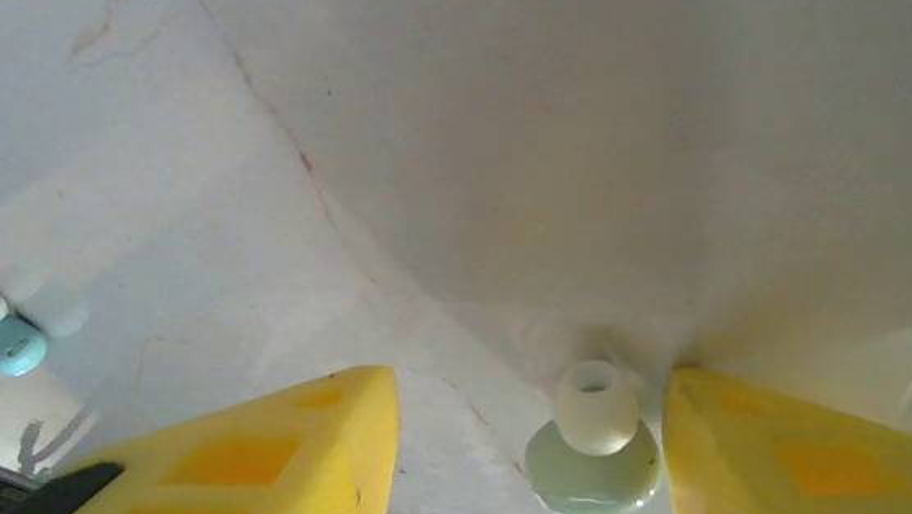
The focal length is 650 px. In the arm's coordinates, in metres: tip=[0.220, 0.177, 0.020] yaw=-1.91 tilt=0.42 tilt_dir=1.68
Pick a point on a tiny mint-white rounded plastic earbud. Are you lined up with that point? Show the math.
Tiny mint-white rounded plastic earbud: pixel (592, 439)
Spot straight below the gripper: (545, 367)
Error right in the image ≈ 0.011 m
Error up in the image ≈ 0.003 m
Image right, in the arm's axes = (cos(yaw), sin(yaw)) = (cos(-1.91), sin(-1.91)) = (-0.333, -0.943)
Image up, in the arm's axes = (-sin(yaw), cos(yaw)) = (0.943, -0.333)
Move = error right · image right + error up · image up = 0.011 · (-0.333, -0.943) + 0.003 · (0.943, -0.333) = (-0.001, -0.011) m
Target = tip + move = (0.220, 0.177) + (-0.001, -0.011) = (0.219, 0.166) m
Length of the move = √((-0.001)² + (-0.011)²) = 0.011 m
Lined up (within 0.02 m)? 0.011 < 0.02, so yes
